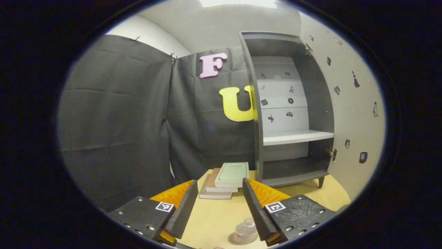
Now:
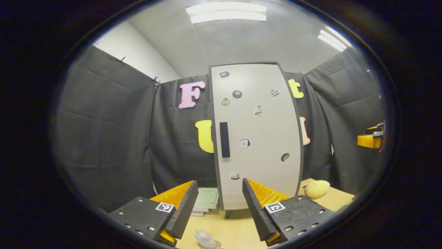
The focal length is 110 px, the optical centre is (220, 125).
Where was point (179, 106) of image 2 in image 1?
[201, 76]
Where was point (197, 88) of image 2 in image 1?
[218, 59]
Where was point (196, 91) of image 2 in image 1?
[218, 61]
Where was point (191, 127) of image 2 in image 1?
[214, 95]
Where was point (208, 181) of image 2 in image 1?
[235, 155]
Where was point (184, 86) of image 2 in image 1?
[205, 58]
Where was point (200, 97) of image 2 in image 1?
[222, 66]
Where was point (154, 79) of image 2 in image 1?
[171, 54]
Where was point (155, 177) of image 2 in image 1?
[172, 154]
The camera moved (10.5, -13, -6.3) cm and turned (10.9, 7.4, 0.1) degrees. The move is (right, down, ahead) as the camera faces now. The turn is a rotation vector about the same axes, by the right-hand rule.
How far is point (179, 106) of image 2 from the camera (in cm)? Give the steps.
Match in image 1: (201, 76)
Lens distortion: too large to triangulate
Depth ≈ 107.4 cm
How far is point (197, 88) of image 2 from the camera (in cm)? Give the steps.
Match in image 1: (218, 59)
Lens distortion: too large to triangulate
Depth ≈ 112.9 cm
